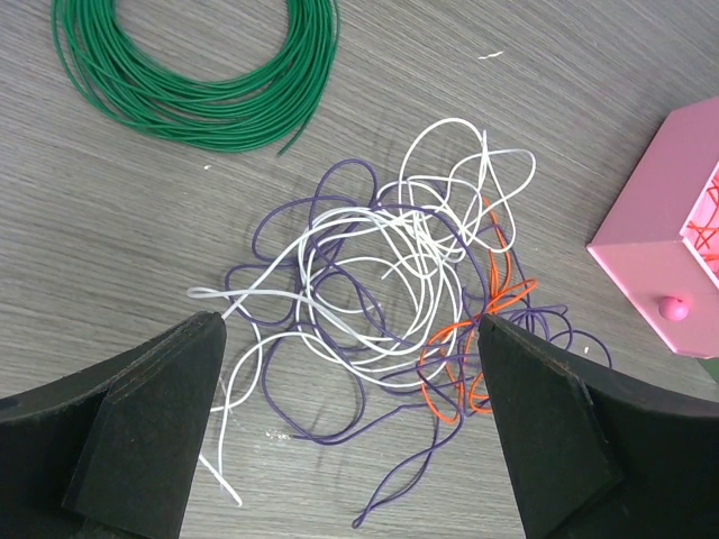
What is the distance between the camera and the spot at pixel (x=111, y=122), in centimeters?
22.1 cm

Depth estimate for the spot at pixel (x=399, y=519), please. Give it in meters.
0.283 m

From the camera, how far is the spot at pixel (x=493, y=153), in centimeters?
31.6 cm

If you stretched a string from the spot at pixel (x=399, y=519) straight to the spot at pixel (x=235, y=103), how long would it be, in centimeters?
27.3 cm

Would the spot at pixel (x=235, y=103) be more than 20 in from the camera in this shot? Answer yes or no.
no

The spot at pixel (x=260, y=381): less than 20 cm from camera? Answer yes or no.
no

